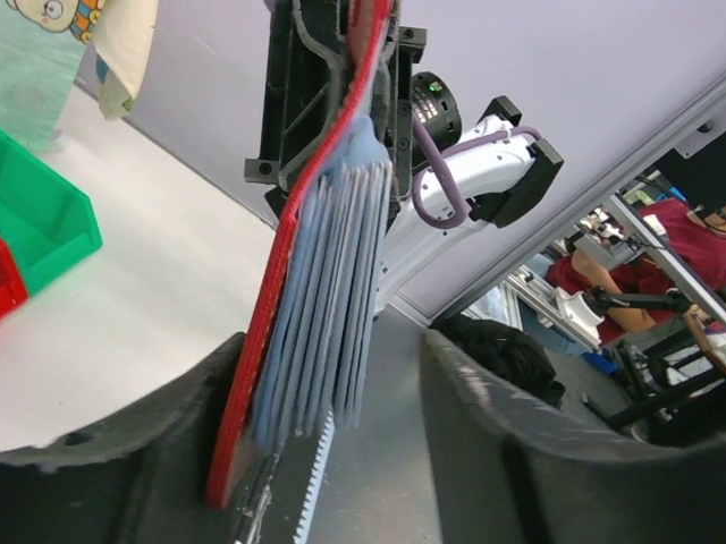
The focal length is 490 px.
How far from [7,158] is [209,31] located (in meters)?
0.387

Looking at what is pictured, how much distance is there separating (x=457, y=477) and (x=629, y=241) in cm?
111.9

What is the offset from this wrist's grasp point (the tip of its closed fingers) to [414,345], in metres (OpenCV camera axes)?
(0.106, 0.121, 0.794)

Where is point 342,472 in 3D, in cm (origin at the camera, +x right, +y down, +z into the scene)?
(-2.8, 26.4, 64.2)

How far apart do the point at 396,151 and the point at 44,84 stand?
49.2 cm

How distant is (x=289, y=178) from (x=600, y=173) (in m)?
0.767

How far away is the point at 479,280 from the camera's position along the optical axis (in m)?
0.964

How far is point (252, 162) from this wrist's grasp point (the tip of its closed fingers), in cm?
11.6

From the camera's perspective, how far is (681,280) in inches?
39.24

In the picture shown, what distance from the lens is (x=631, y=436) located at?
142.42 inches

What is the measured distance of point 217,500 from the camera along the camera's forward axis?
0.093 meters

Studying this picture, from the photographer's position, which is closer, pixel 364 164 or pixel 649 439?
pixel 364 164

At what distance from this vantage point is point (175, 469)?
0.071m

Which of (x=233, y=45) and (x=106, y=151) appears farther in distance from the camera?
(x=233, y=45)

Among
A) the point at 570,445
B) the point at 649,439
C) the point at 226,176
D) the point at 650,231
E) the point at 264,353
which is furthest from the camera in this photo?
the point at 649,439

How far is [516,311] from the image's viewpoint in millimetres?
1369

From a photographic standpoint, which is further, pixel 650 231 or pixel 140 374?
pixel 650 231

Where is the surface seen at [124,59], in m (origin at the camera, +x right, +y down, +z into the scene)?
(-0.268, -0.239, 0.535)

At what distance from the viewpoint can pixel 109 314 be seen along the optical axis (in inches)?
22.23

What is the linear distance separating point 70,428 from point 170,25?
0.639 meters

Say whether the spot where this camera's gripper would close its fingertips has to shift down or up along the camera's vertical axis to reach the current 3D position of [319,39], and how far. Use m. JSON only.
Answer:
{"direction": "up", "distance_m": 0.114}

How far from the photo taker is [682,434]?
3.746 meters

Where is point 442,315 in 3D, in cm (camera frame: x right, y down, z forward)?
(16.1, 8.9, 100.3)

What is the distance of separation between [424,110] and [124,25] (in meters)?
0.391

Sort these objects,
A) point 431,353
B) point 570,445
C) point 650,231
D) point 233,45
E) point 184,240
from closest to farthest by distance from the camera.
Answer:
point 570,445, point 431,353, point 184,240, point 233,45, point 650,231

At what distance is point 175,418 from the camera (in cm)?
8.0

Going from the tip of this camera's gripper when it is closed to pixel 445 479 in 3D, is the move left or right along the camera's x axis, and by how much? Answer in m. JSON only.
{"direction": "right", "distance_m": 0.024}
